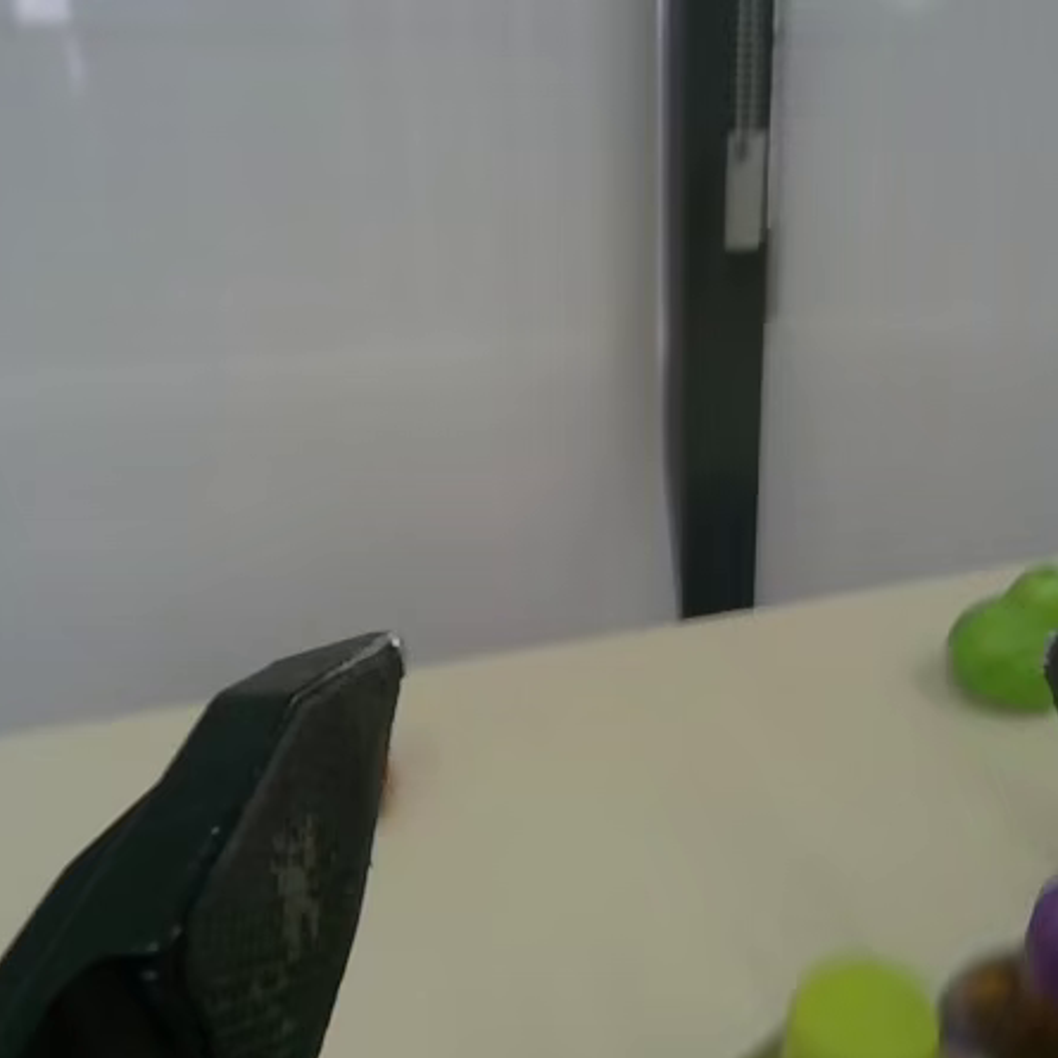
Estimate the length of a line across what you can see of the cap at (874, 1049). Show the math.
Actual size ~ 2.8 cm
Opposite edges: (783, 1049), (937, 1049)
Apparent size = 937 - 783 = 154 px
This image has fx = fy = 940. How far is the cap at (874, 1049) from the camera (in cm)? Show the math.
Depth = focal length * actual size / apparent size = 940 * 2.8 / 154 = 17.1 cm
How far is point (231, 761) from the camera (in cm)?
6.8
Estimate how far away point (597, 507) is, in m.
0.762
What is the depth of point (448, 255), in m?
0.643
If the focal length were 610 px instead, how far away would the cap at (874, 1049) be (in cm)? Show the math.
Depth = focal length * actual size / apparent size = 610 * 2.8 / 154 = 11.1 cm
